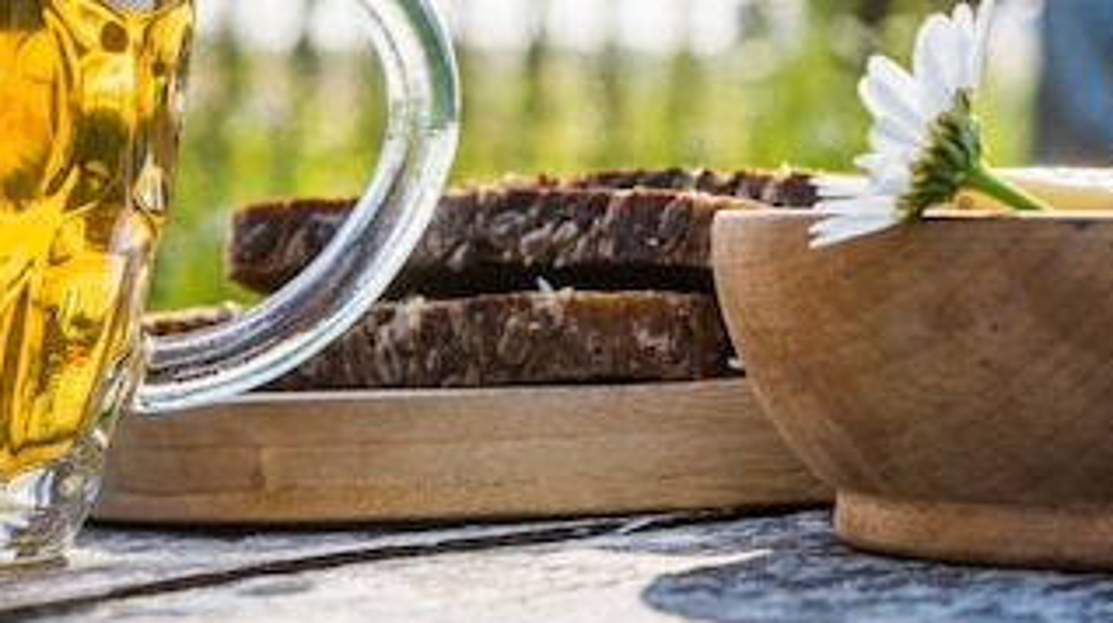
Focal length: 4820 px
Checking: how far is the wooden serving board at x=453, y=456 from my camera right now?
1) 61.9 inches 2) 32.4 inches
2
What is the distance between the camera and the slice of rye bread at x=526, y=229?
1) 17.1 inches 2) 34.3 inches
2
